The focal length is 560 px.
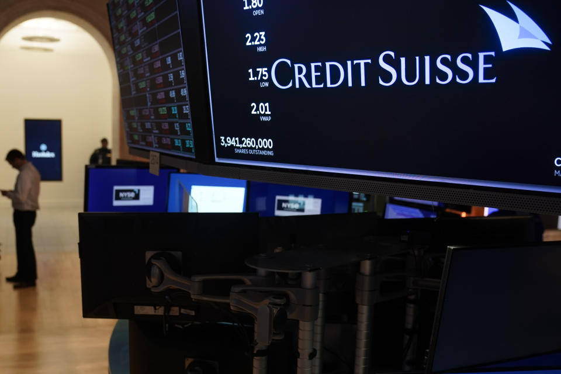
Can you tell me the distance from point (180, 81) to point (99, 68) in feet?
38.0

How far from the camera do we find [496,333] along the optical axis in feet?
5.13

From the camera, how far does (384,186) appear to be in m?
1.51

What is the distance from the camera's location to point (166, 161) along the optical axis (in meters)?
2.93

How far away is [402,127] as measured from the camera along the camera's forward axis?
4.71 ft

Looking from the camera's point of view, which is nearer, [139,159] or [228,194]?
[228,194]

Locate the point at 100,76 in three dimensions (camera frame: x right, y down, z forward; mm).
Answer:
(-4198, -2565, 13141)

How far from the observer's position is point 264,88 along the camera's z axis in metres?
1.88

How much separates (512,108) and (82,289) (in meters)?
1.37

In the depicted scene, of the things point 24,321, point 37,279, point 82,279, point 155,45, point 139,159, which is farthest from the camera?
point 139,159

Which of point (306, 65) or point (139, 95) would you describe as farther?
point (139, 95)

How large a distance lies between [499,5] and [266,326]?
91 cm

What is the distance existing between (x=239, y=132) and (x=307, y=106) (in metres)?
0.39

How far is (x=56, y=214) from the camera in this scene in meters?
11.7

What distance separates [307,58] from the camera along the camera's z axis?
169 centimetres

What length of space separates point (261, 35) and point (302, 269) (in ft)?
2.71

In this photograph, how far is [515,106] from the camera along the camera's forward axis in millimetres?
1195

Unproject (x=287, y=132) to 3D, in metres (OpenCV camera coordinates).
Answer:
(0.02, -0.17, 1.80)

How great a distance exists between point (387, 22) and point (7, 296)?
543cm

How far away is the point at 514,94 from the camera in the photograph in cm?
120

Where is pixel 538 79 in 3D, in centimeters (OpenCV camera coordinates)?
(53, -22, 115)

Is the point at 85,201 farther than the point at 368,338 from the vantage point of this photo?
Yes

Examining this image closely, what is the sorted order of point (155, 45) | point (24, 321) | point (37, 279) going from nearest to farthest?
point (155, 45) → point (24, 321) → point (37, 279)
